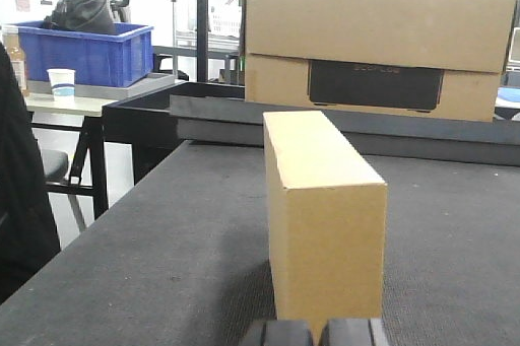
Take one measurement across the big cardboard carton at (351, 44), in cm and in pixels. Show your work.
Real span ≈ 47.4 cm
Endpoints: (246, 36), (506, 58)
Span in the image = sqrt((506 - 246)^2 + (58 - 36)^2) = 261 px
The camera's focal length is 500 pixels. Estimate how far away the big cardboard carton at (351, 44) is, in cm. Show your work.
Distance = focal length * real span / span in the image = 500 * 47.4 / 261 = 90.8 cm
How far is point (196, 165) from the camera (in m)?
0.82
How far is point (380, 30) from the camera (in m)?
0.90
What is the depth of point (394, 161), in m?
0.93
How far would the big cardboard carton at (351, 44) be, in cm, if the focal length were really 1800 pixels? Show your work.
Distance = focal length * real span / span in the image = 1800 * 47.4 / 261 = 326.9 cm
